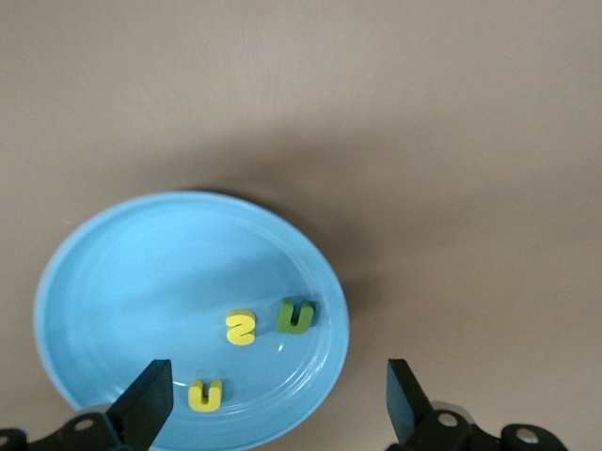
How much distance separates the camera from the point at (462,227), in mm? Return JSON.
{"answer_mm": 257}
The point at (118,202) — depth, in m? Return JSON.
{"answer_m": 0.229}
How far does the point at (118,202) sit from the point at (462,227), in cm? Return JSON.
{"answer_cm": 23.1}
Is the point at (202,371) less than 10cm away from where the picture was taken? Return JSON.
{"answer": false}
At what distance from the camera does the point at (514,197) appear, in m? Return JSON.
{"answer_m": 0.254}
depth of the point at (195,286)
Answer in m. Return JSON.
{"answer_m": 0.246}
